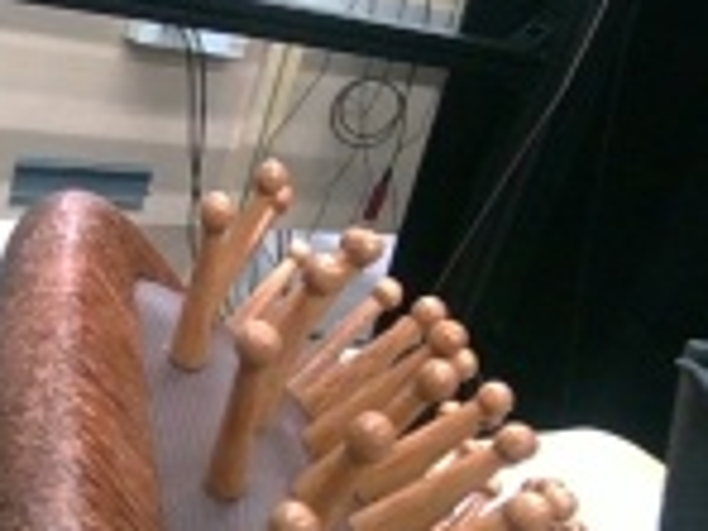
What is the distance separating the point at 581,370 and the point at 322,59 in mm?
590

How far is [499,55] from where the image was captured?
4.319 feet

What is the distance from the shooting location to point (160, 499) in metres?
0.070

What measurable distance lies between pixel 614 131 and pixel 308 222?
48.6 cm

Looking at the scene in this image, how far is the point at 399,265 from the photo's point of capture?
146.3 cm

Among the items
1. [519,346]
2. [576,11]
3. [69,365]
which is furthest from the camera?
[519,346]

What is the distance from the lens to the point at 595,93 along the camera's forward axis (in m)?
1.379

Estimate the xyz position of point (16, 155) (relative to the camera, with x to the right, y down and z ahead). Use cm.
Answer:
(-44.9, -14.8, 134.2)

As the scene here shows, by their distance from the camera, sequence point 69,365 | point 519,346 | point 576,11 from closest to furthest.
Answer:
point 69,365
point 576,11
point 519,346

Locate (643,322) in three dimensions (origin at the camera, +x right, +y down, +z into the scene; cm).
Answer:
(38.8, 8.3, 152.3)

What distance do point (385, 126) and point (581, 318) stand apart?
16.52 inches

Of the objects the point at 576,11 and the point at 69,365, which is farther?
the point at 576,11

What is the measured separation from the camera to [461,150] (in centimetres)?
140.8

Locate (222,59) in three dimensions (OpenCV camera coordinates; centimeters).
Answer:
(-18.7, -28.3, 145.2)

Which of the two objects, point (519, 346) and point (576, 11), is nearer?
point (576, 11)

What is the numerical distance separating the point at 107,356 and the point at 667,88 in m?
1.433

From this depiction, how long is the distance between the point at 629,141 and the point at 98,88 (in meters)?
0.694

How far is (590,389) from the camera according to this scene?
1.602 metres

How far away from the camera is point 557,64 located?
1.355 meters

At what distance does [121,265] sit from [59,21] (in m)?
1.282

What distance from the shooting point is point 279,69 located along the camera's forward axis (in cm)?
151.6

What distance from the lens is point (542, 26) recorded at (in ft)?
4.470
